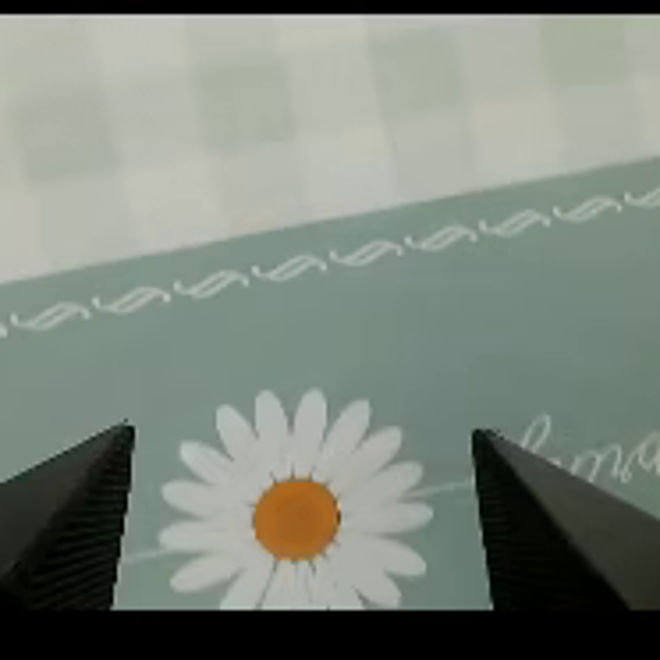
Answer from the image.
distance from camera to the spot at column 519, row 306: 39.0 centimetres.
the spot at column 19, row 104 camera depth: 35.8 centimetres.
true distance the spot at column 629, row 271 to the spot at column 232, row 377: 19.0 centimetres.
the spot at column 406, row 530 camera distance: 38.3 centimetres.
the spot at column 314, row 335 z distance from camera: 37.7 centimetres.
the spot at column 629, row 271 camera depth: 39.8 centimetres.
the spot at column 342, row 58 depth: 37.6 centimetres.
